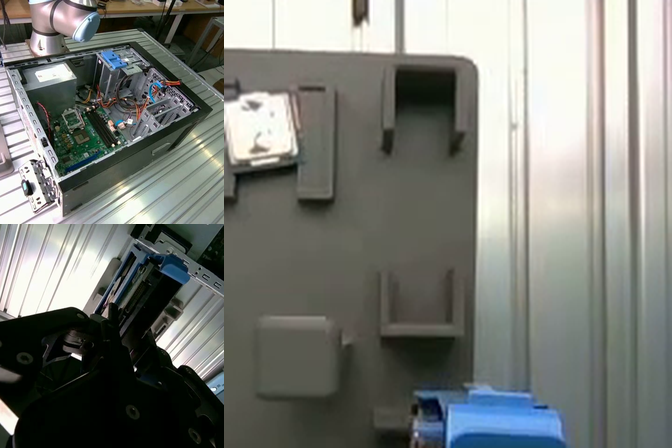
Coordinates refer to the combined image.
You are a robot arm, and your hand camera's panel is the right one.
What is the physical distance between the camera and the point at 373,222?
459 mm

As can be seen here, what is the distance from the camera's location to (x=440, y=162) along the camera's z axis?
18.36 inches

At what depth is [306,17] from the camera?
18.84 inches

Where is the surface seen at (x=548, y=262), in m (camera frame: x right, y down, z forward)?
(0.051, 0.020, 0.468)

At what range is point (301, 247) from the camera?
45.5 cm

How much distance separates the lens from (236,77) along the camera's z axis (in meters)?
0.459

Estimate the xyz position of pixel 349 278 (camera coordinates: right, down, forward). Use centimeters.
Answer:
(-4.9, 2.8, 45.4)

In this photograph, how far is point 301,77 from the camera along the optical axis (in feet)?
1.521

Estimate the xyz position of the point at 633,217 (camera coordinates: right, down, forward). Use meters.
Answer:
(0.095, -0.002, 0.475)

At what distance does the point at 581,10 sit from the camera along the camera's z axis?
19.18 inches

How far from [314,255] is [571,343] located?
0.448ft

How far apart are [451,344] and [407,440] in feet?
0.173

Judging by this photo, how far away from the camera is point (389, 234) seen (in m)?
0.458

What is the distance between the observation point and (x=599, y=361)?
463 millimetres
